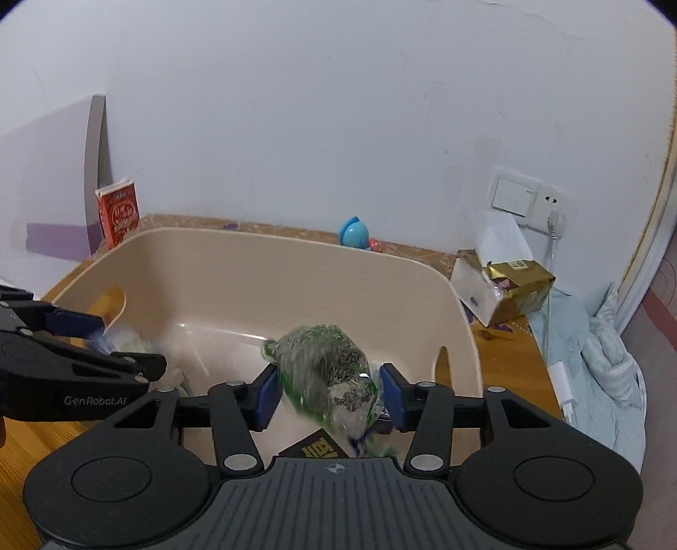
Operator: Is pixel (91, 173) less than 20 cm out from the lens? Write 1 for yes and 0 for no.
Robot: 0
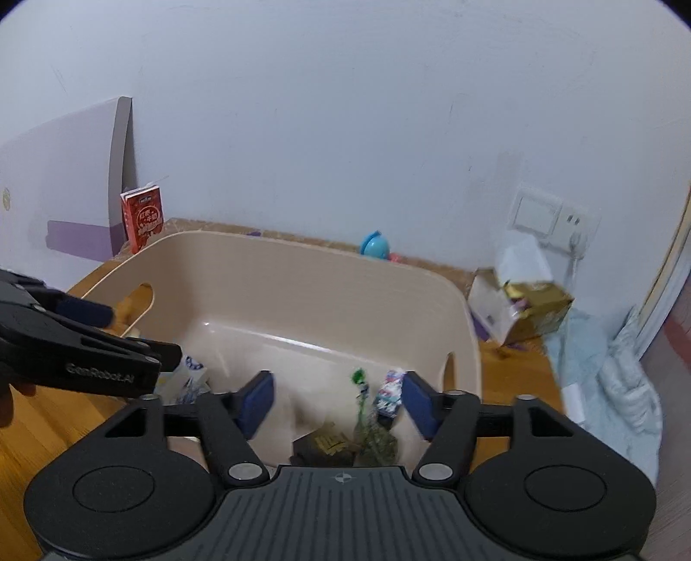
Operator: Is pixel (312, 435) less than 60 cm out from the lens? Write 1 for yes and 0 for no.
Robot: 1
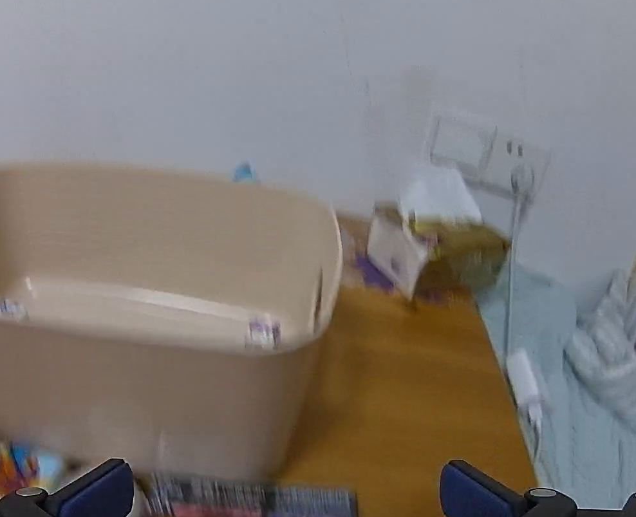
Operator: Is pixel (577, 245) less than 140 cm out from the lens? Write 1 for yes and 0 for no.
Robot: 1
